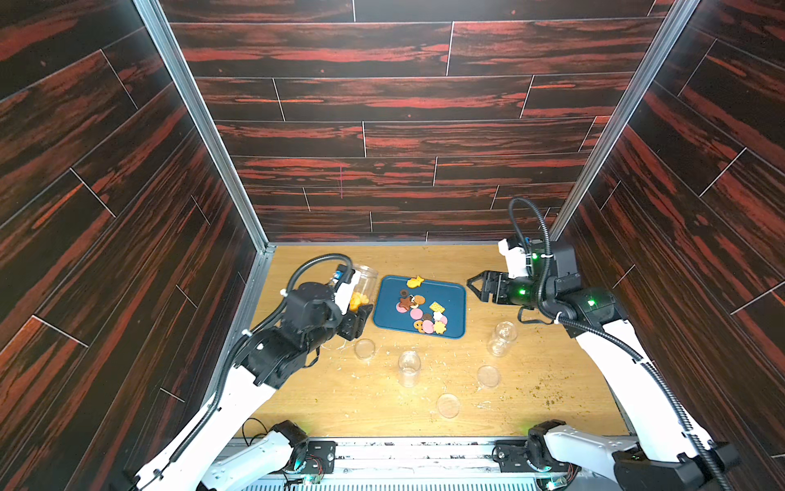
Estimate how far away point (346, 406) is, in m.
0.839
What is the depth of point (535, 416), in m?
0.820
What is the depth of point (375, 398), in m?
0.847
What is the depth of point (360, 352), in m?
0.930
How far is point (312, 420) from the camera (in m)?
0.811
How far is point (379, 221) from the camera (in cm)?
116.2
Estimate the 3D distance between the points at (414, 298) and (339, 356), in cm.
31.1
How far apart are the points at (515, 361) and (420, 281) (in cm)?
39.9
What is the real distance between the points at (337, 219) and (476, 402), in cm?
79.3
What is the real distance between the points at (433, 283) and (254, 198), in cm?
71.6
